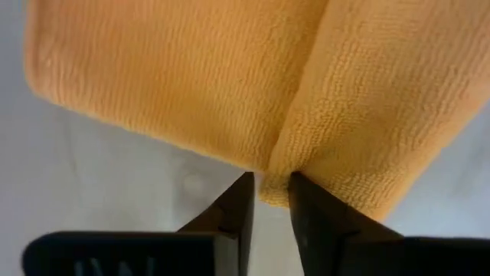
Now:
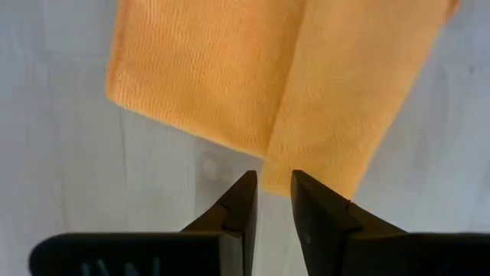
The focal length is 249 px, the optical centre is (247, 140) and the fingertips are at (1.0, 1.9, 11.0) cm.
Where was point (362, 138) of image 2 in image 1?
[406, 157]
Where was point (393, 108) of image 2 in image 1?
[459, 125]
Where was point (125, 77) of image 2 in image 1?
[59, 63]
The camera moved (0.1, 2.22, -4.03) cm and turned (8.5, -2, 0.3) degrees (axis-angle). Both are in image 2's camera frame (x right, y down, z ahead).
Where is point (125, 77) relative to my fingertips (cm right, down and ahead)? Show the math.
Same point in image 1: (59, 63)
Lens distortion: small
Corrected for the turn = (59, 63) rotated by (-8.5, 2, -0.3) degrees = (78, 104)
Disparity in x = 78 - 125 = -47 px
Pixels from centre = 78 - 247 = -169 px
Depth = (focal length * move right - pixels from centre * move ahead) / disparity = (249 * 0.1 - (-169) * (-4.03)) / (-47) = (24.9 - 681.07) / (-47) = -656.17 / (-47) = 14.0 cm
Right of the camera = (x - centre x) * depth / focal length = (125 - 247) * 14.0 / 249 = -6.9 cm
Down from the camera = (y - centre y) * depth / focal length = (77 - 140) * 14.0 / 249 = -3.5 cm
From the fingertips = (right, down, depth) - fingertips = (-6.9, -3.5, 14.0) - (1.0, 1.9, 11.0) = (-7.9, -5.4, 3.0) cm
Between the fingers? no
